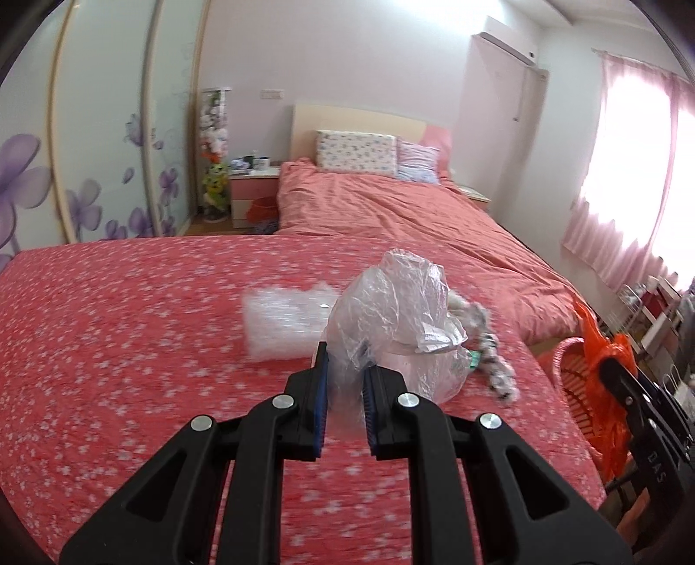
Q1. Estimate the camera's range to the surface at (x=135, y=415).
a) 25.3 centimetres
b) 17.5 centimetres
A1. b

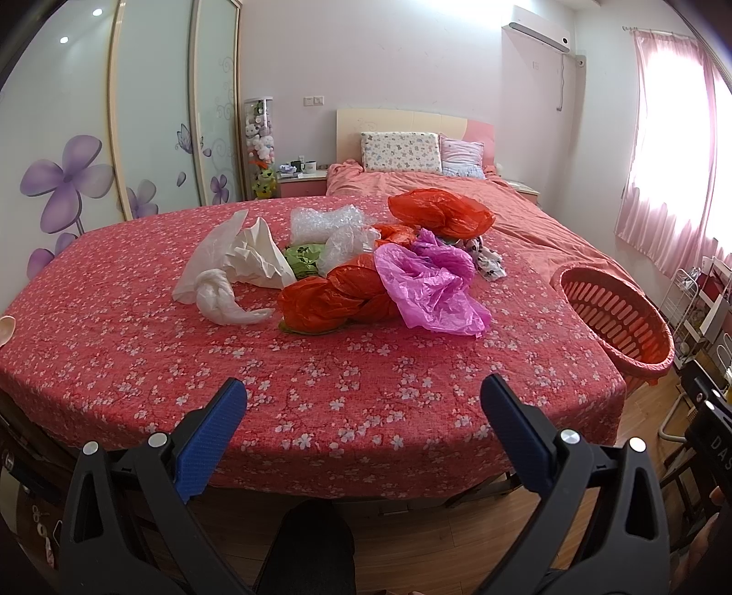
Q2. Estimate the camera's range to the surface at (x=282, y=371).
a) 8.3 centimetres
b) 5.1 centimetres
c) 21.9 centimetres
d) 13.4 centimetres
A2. c

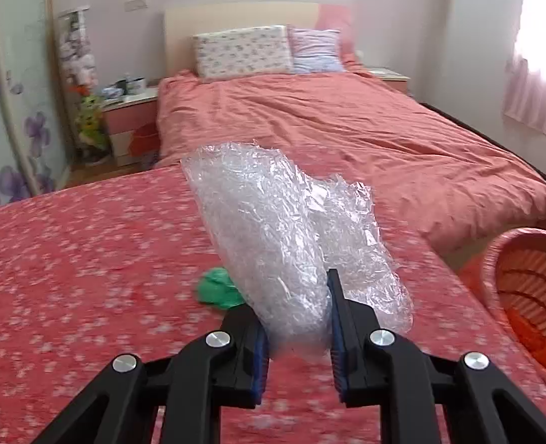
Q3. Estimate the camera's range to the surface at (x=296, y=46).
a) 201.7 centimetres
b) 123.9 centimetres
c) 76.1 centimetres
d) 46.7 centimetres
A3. a

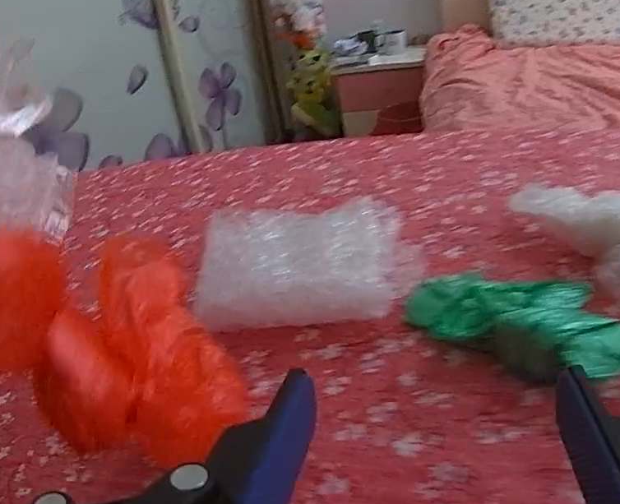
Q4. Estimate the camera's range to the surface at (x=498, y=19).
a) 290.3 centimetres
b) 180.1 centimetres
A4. b

